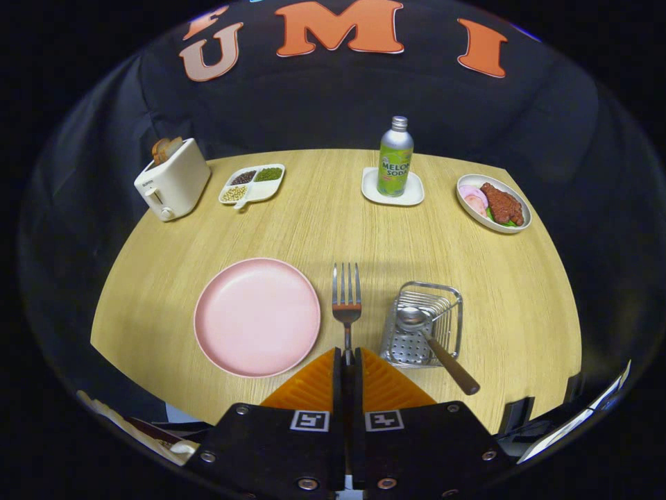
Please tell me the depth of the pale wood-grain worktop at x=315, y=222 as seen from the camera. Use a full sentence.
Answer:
In camera coordinates, the pale wood-grain worktop at x=315, y=222 has a depth of 0.435 meters.
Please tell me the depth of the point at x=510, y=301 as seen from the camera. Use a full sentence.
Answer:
In camera coordinates, the point at x=510, y=301 has a depth of 0.295 meters.
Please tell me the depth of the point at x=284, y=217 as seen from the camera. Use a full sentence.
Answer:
In camera coordinates, the point at x=284, y=217 has a depth of 0.450 meters.
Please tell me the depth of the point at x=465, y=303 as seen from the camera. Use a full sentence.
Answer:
In camera coordinates, the point at x=465, y=303 has a depth of 0.307 meters.
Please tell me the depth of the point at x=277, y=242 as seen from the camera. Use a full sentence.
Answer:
In camera coordinates, the point at x=277, y=242 has a depth of 0.410 meters.
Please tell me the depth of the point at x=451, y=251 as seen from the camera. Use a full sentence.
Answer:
In camera coordinates, the point at x=451, y=251 has a depth of 0.371 meters.
